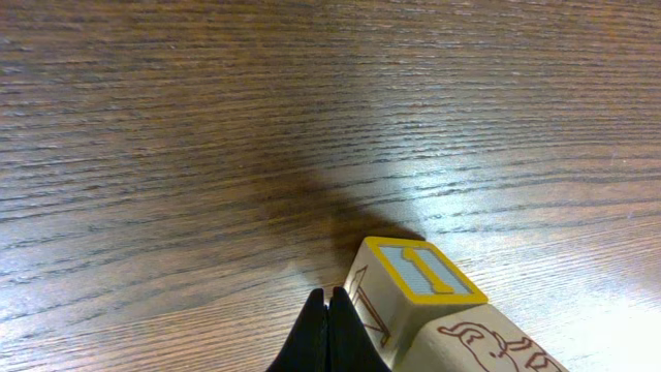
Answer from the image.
Depth reading at pixel <326, 223> (cm)? Reply in plain English.
Roughly 10.1 centimetres from the viewpoint.

Depth check: is pixel <284, 216> in front of pixel <536, 180> from the camera's point of view? (Y/N)
Y

Say whether pixel <121, 260> is located less than 7 centimetres from the camera that shot this. (Y/N)
N

Does pixel <199, 207> lie beyond 10 centimetres of the camera? (Y/N)
N

